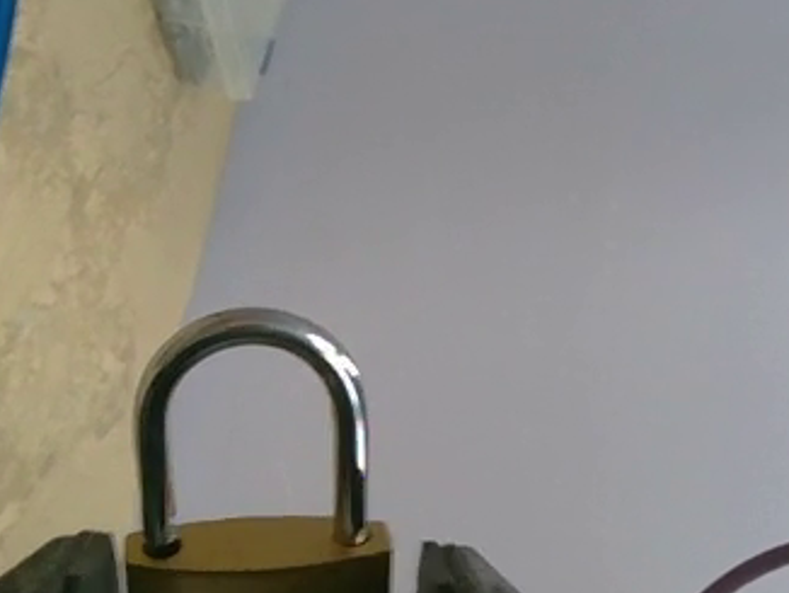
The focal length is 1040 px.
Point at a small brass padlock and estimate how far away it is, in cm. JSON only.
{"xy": [262, 577], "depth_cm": 13.8}
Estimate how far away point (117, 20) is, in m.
0.54
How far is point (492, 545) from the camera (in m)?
0.72
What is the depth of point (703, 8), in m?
0.77
